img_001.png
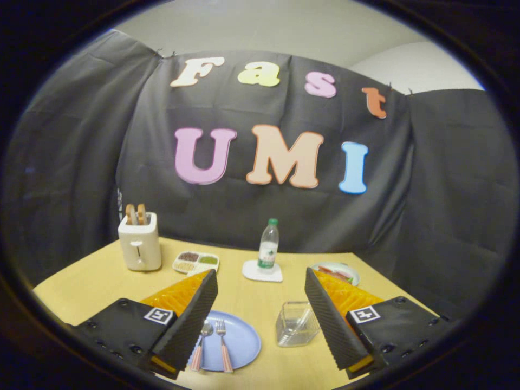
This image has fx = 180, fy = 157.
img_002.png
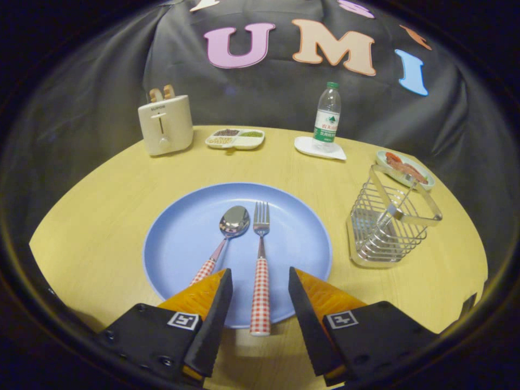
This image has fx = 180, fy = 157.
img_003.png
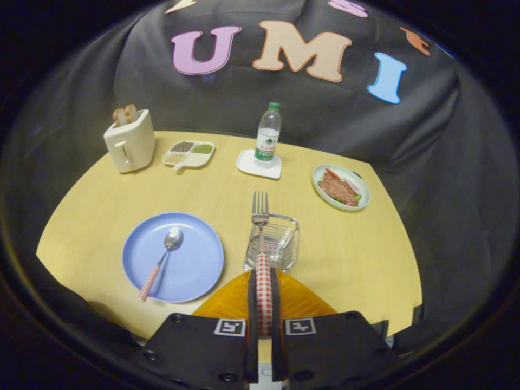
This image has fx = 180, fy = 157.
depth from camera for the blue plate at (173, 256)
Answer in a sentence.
The picture puts the blue plate at (173, 256) at a depth of 29.9 centimeters.
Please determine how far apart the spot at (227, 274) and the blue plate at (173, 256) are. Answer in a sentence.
As the crow flies, the spot at (227, 274) to the blue plate at (173, 256) is 11.3 centimeters.
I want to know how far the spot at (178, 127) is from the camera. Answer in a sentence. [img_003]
The picture puts the spot at (178, 127) at a depth of 73.4 centimeters.
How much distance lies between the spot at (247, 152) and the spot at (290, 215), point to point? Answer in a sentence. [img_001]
The distance separating the spot at (247, 152) and the spot at (290, 215) is roughly 39.0 centimeters.
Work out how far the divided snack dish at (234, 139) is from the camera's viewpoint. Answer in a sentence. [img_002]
The divided snack dish at (234, 139) sits 46.4 centimeters from the camera.
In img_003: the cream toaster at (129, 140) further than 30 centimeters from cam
Yes
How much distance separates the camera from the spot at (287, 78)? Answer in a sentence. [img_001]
The spot at (287, 78) lies at roughly 77.0 centimeters from the camera.
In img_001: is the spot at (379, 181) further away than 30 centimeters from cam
Yes
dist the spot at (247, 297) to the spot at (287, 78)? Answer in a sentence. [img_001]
The 3D distance between the spot at (247, 297) and the spot at (287, 78) comes to 114.0 centimeters.
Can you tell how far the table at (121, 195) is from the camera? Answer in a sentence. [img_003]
The z-distance from the camera to the table at (121, 195) is 39.8 centimeters.
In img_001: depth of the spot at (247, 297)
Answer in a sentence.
The z-distance from the camera to the spot at (247, 297) is 42.1 centimeters.
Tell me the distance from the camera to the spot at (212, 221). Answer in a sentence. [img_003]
The spot at (212, 221) appears at a camera distance of 38.3 centimeters.
